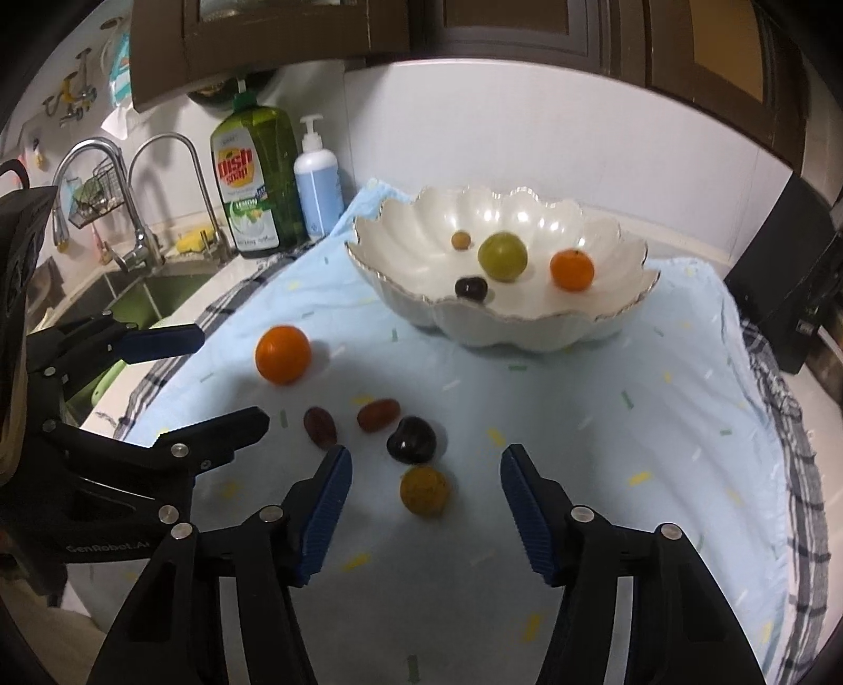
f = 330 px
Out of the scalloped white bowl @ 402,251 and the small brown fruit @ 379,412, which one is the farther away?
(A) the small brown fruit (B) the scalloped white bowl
(B) the scalloped white bowl

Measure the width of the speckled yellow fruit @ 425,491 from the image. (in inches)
1.0 inches

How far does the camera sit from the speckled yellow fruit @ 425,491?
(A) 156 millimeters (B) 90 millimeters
(A) 156 millimeters

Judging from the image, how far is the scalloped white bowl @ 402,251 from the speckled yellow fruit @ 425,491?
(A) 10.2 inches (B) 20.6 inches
(A) 10.2 inches

